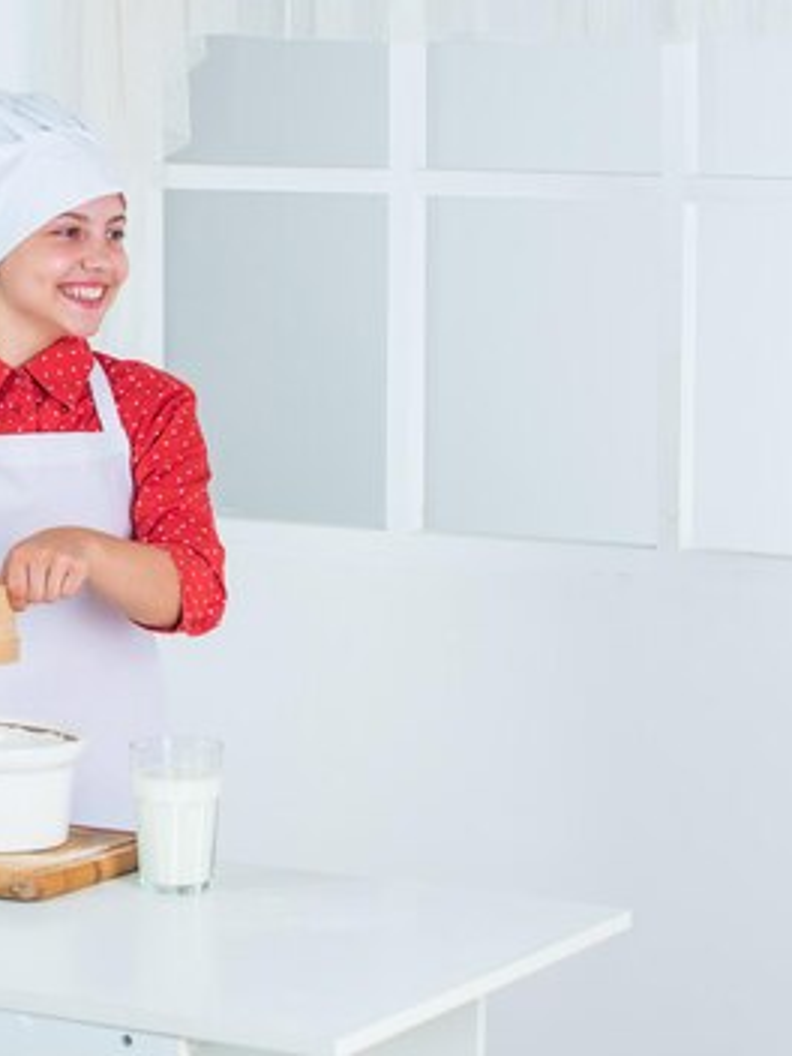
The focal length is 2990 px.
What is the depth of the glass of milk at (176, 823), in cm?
285.0
